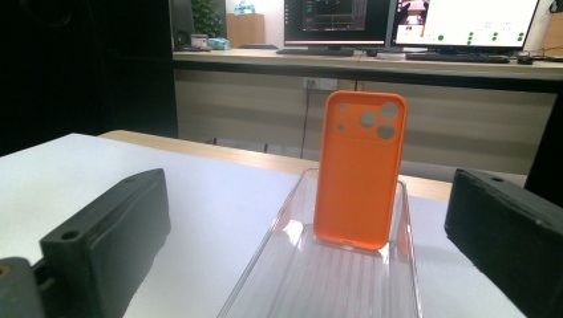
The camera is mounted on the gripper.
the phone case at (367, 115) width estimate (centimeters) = 7.4
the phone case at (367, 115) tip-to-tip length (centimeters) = 15.3
